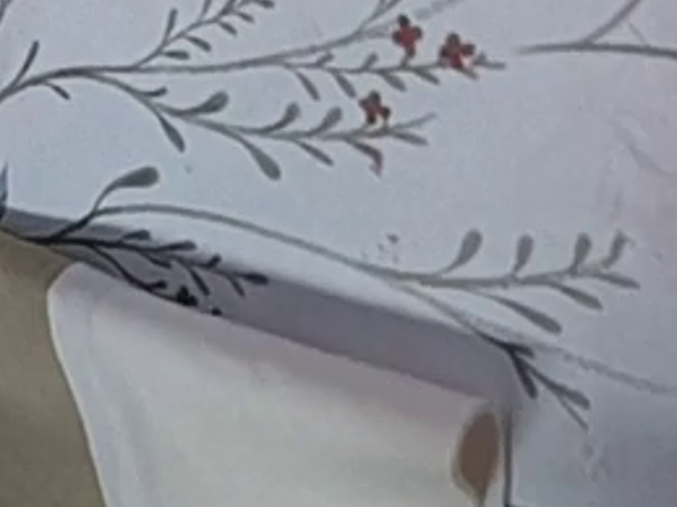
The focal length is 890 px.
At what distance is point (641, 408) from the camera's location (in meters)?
0.093

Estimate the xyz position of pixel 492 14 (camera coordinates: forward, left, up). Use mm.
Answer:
(90, -16, 25)

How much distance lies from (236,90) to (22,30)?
0.050 m

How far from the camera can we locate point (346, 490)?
123 millimetres

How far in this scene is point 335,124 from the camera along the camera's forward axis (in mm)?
108

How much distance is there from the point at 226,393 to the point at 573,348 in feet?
0.173

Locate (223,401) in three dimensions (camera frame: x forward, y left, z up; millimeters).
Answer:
(128, 17, -21)

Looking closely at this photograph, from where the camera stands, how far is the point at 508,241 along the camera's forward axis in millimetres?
98

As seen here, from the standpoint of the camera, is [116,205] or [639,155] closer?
[639,155]

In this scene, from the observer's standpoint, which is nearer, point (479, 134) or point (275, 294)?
point (479, 134)

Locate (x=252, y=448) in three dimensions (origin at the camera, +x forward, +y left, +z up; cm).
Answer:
(12.9, 1.3, -2.9)

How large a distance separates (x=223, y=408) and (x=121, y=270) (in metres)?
0.032

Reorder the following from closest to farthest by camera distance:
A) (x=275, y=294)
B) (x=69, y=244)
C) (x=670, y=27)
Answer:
(x=670, y=27)
(x=275, y=294)
(x=69, y=244)

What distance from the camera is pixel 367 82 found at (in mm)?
103

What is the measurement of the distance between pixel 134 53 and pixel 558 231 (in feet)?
0.223

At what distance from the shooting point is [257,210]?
120mm

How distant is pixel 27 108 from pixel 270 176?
2.21 inches

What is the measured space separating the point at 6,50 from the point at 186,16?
0.047 meters

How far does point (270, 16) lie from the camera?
0.356 feet

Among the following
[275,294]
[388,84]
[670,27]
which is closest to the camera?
[670,27]

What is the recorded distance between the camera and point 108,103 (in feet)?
0.436

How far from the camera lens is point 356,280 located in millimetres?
113

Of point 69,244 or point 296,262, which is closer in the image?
point 296,262
